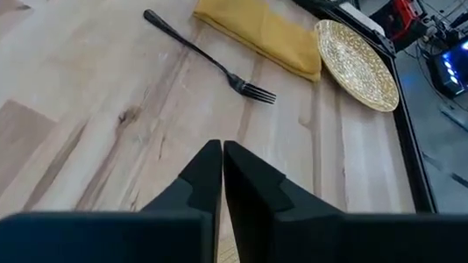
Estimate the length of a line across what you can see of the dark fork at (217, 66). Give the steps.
True span ~ 20.7 cm
Edges: (144, 16), (272, 104)
Span in the image = sqrt((272 - 144)**2 + (104 - 16)**2) = 155 px
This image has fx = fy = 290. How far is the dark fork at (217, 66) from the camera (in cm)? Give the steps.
Depth = focal length * true span / span in the image = 290 * 20.7 / 155 = 38.7 cm
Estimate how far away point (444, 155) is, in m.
2.28
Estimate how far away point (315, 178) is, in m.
0.36
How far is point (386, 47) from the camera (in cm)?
65.6
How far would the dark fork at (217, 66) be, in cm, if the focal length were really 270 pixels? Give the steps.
Depth = focal length * true span / span in the image = 270 * 20.7 / 155 = 36.1 cm
